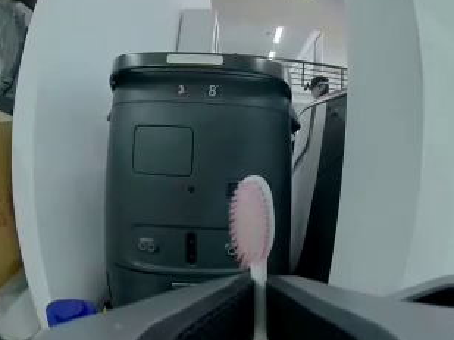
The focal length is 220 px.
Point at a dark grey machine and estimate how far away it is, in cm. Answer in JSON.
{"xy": [197, 124], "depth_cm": 52.7}
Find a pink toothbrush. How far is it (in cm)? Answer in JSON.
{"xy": [250, 250], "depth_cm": 8.7}
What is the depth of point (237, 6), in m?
4.519
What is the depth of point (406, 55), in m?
0.270
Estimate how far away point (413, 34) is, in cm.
24.8
